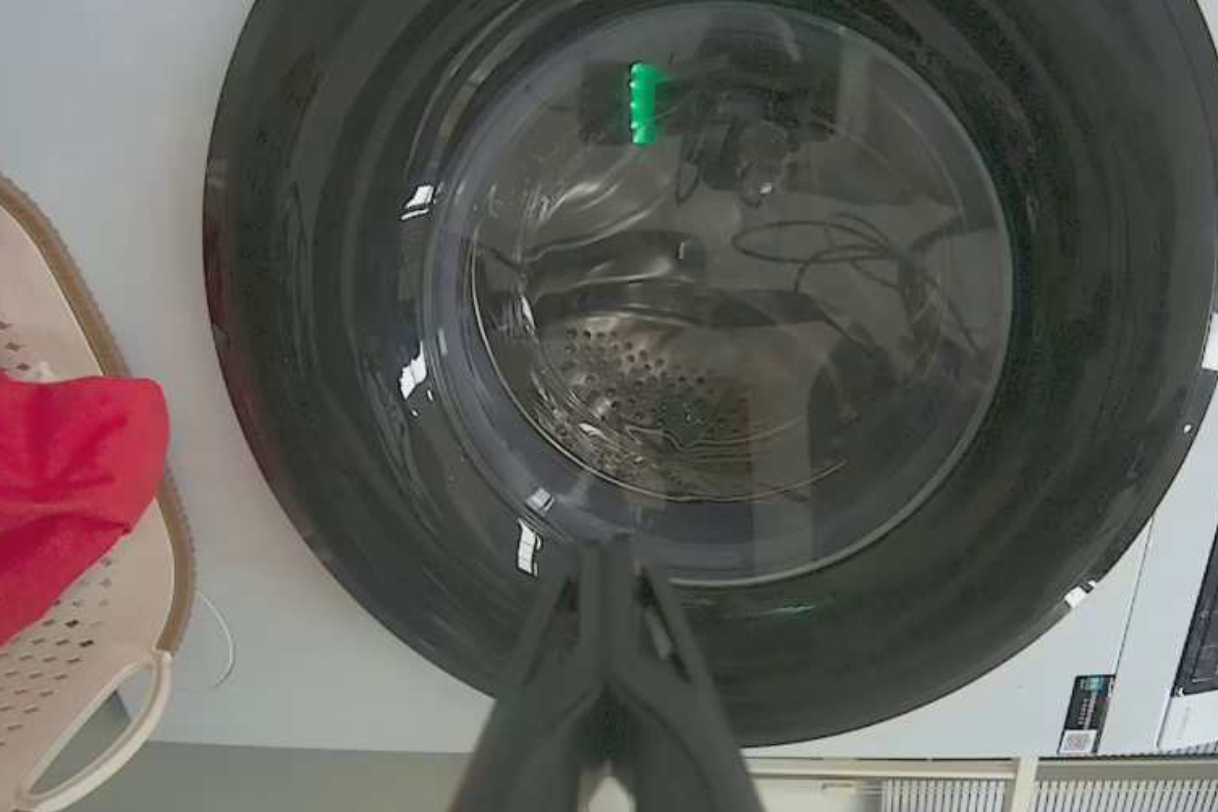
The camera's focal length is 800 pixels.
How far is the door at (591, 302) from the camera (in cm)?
35.1
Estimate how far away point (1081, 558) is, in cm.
36.7
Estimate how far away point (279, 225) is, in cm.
35.8
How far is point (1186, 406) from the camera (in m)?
0.34
